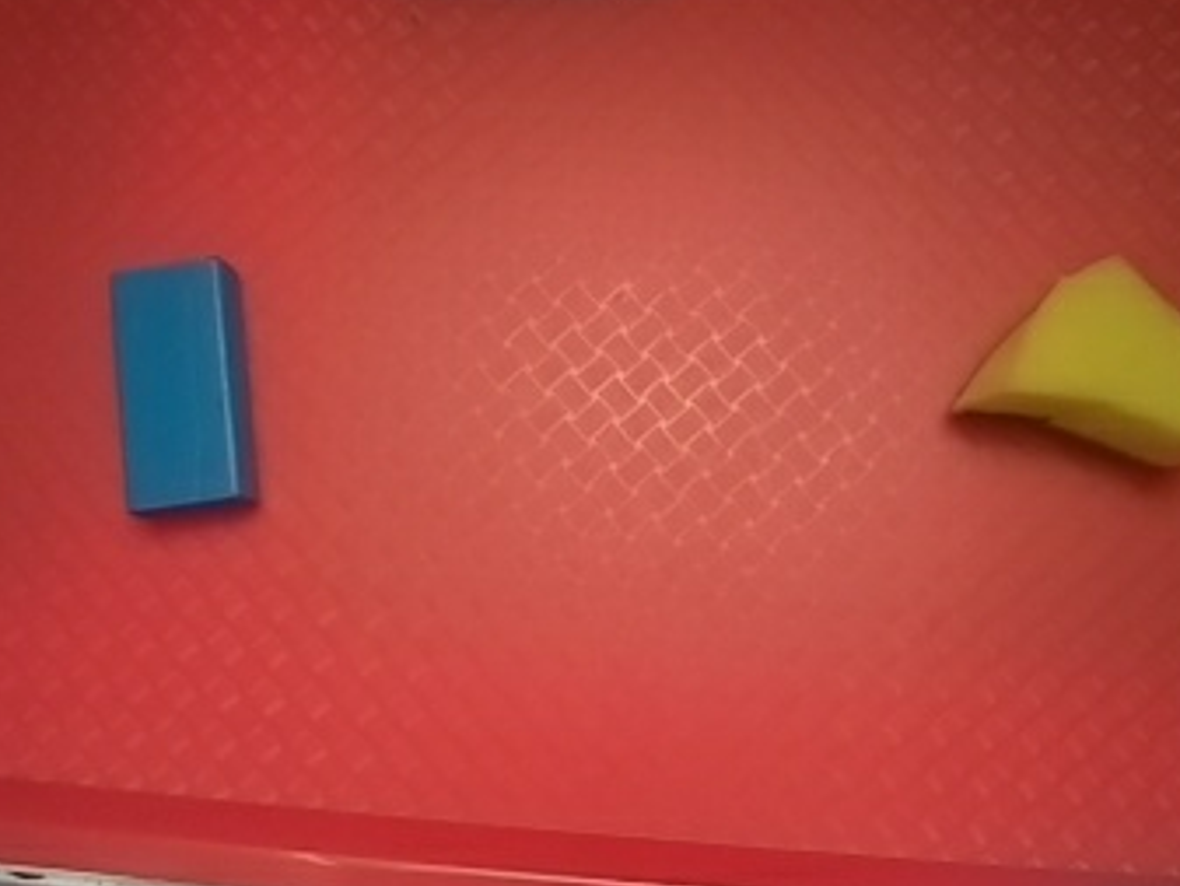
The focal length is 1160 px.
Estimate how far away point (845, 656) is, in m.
0.288
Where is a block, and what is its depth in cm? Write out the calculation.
Pixel: (183, 386)
Edges: (173, 265), (191, 513)
Size in the image = √((191 - 173)² + (513 - 265)²) = 249 px
Physical size ≈ 6.3 cm
Distance from the camera = focal length × physical size / size in the image = 1160 × 6.3 / 249 = 29.3 cm
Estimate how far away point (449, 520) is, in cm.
29.4
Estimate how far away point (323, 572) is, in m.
0.294
